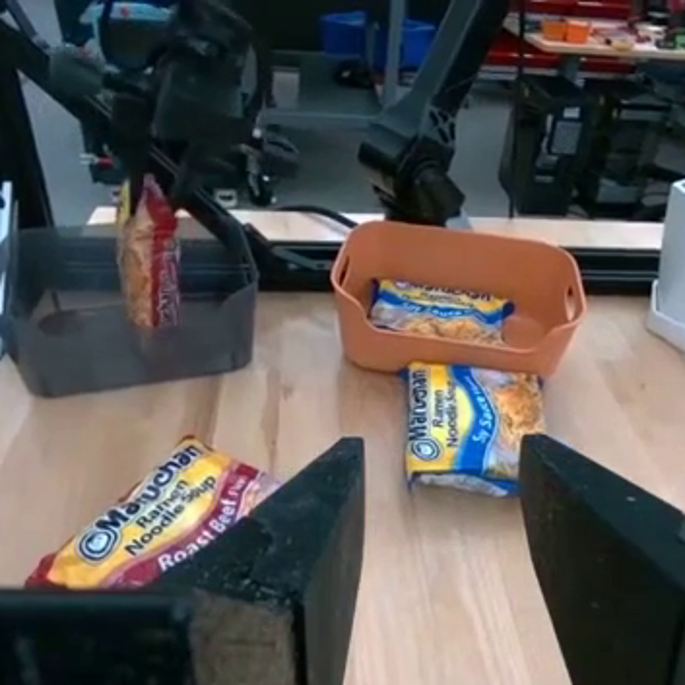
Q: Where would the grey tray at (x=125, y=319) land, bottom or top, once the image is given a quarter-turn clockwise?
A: top
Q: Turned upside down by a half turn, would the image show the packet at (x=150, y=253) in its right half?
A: yes
